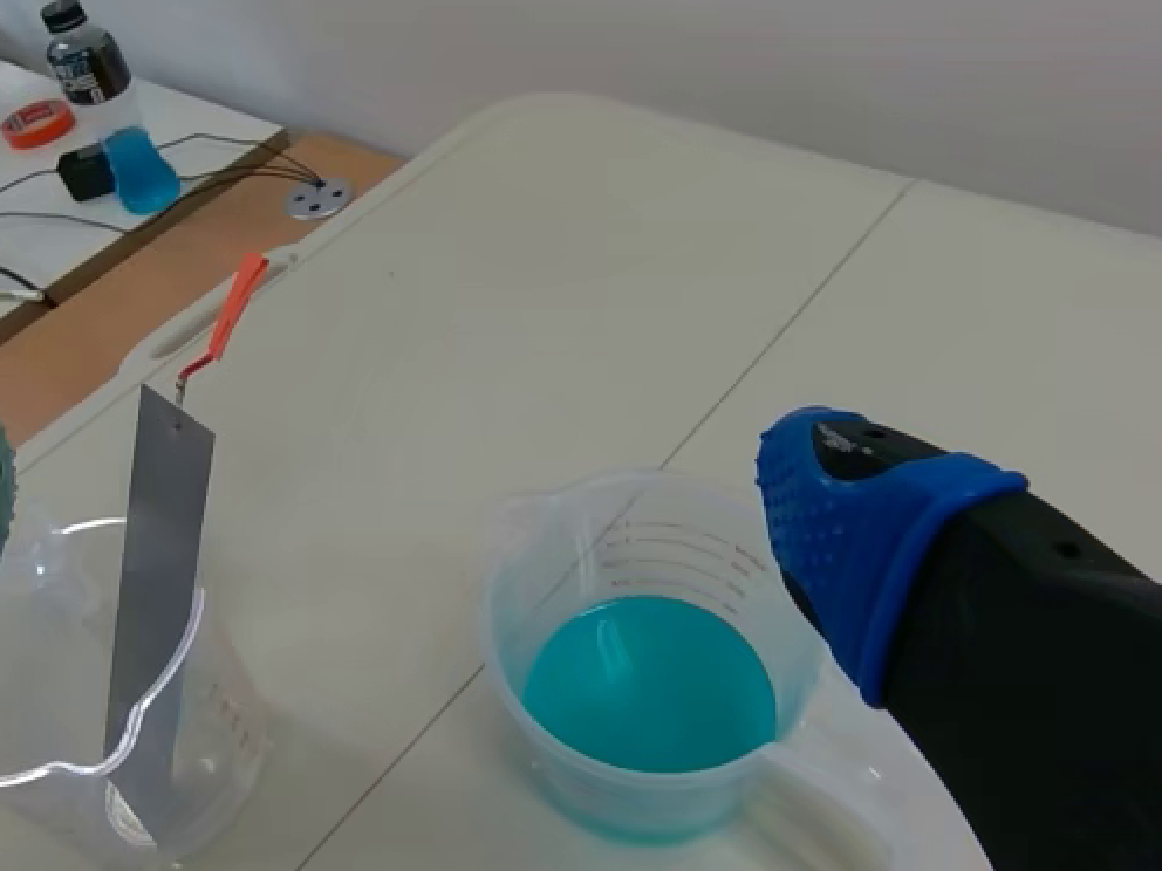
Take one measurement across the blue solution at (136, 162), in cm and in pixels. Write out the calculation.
Real size: about 9.1 cm
Endpoints: (120, 130), (159, 209)
Apparent size = sqrt((159 - 120)^2 + (209 - 130)^2) = 88 px
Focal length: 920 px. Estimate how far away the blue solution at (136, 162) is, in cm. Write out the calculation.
Distance = focal length * real size / apparent size = 920 * 9.1 / 88 = 95.1 cm
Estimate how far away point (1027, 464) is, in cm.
35.1
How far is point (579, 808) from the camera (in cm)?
28.6
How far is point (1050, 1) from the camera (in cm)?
50.9
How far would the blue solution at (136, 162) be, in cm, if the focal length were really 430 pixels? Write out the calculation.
Distance = focal length * real size / apparent size = 430 * 9.1 / 88 = 44.5 cm
